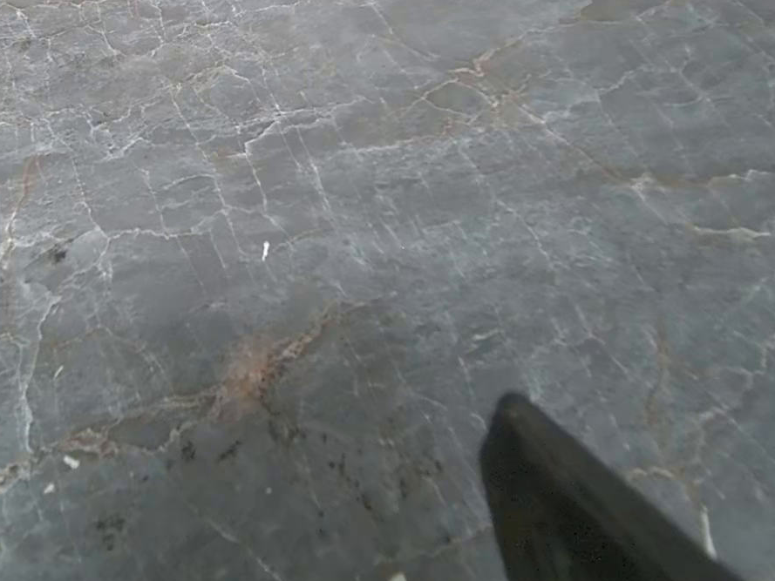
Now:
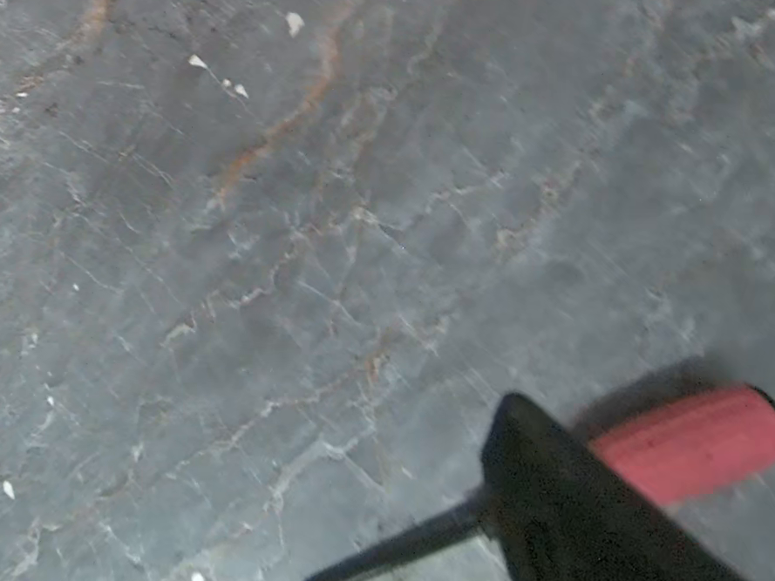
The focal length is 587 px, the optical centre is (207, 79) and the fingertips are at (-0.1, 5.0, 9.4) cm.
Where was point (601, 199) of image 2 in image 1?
out of view
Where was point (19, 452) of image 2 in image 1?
out of view
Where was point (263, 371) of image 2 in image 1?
out of view
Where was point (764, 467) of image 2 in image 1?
out of view
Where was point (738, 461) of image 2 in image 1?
out of view
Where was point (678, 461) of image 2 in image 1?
out of view
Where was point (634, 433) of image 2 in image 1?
out of view
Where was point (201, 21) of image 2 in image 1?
[425, 504]
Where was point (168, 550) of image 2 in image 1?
out of view
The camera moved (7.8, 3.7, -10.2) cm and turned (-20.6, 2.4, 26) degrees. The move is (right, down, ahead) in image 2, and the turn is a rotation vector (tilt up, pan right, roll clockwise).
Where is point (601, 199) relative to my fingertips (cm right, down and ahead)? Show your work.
In image 1: out of view, so can't triangulate
Depth ≈ 22.5 cm
Right of the camera ≈ 15.2 cm
Down from the camera ≈ 4.3 cm
Offset = (right, down, depth) - fingertips = (15.2, 4.3, 22.5) - (-0.1, 5.0, 9.4) = (15.3, -0.7, 13.1) cm
Between the fingers? no
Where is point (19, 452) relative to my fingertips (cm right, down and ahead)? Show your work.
In image 1: out of view, so can't triangulate
Depth ≈ 23.3 cm
Right of the camera ≈ -7.4 cm
Down from the camera ≈ 13.9 cm
Offset = (right, down, depth) - fingertips = (-7.4, 13.9, 23.3) - (-0.1, 5.0, 9.4) = (-7.3, 8.9, 13.9) cm
Between the fingers? no
